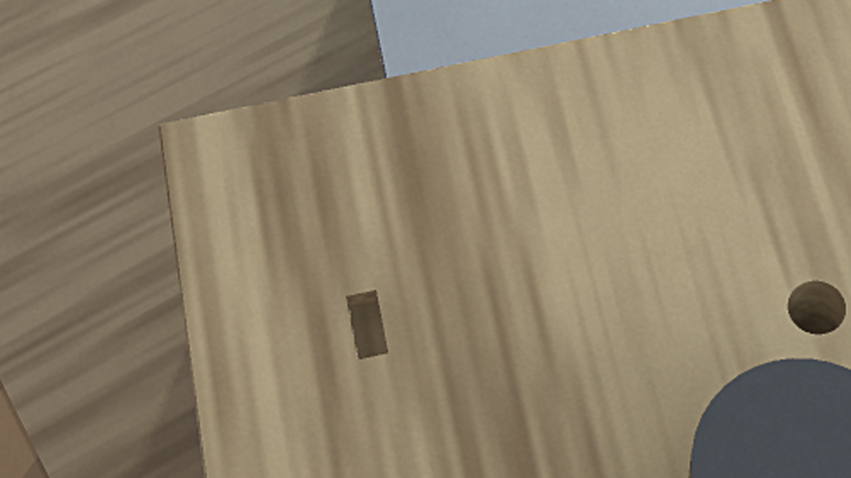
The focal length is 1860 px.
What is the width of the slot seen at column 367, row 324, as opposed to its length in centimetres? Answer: 0.6
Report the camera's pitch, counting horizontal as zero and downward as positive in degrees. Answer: 63
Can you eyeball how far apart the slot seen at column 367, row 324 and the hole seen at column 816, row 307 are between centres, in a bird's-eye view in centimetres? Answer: 8.3
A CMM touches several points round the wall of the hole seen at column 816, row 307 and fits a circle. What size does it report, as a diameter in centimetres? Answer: 1.1
